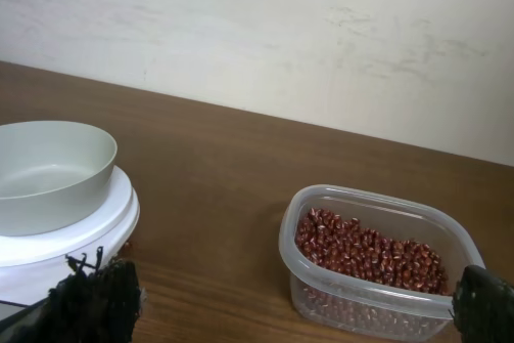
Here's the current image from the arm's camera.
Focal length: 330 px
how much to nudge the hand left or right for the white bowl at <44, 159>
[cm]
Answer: left: 24.7
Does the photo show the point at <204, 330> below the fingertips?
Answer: yes
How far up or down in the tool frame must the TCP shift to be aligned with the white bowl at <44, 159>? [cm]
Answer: down: 6.0
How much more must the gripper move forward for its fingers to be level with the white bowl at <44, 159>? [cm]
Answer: 21.1
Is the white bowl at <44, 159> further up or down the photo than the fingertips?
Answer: up
